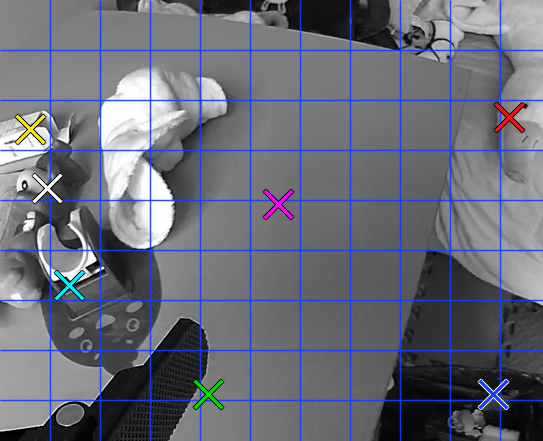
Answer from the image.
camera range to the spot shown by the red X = 64 cm
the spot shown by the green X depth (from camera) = 19 cm
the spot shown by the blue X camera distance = 71 cm
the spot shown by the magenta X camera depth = 26 cm
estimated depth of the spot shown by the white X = 24 cm
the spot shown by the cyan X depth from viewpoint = 21 cm
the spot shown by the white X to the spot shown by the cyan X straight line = 7 cm
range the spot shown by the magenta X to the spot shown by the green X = 12 cm
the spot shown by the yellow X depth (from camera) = 29 cm
